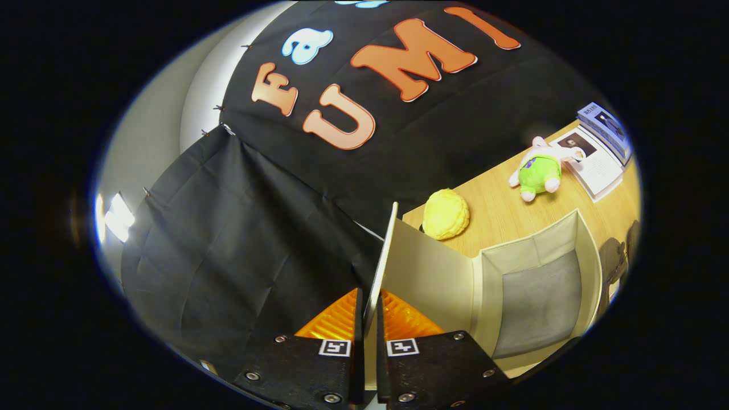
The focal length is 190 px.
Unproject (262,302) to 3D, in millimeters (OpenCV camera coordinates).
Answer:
(-503, 486, 676)

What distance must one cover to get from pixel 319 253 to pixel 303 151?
611 mm

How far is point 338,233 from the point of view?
1024mm

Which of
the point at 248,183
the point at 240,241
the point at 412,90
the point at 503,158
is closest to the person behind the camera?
the point at 412,90

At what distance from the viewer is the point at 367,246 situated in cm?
110.8

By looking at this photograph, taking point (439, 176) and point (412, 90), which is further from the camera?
point (439, 176)

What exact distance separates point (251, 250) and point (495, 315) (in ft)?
3.13

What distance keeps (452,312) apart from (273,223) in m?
0.88

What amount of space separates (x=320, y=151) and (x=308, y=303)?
2.807ft

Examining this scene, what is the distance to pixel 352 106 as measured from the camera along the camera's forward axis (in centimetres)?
60.6

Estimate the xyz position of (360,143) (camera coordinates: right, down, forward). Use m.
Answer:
(-0.038, -0.335, 0.743)

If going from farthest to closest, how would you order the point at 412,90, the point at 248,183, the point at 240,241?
the point at 248,183 > the point at 240,241 > the point at 412,90

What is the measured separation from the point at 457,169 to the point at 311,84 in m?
0.72

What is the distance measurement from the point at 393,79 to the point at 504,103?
1.320 ft

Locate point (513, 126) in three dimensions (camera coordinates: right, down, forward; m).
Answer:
(0.520, -0.357, 0.452)

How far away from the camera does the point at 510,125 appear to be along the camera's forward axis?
0.46 meters

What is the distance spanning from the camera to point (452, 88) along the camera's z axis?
44.0 cm

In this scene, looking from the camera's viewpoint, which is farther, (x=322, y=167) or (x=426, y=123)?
(x=322, y=167)

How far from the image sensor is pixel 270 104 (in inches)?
25.85

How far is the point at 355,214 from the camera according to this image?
1.15 meters

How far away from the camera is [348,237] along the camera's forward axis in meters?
1.04

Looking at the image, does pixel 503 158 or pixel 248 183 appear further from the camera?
pixel 248 183

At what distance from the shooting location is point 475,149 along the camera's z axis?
23.43 inches
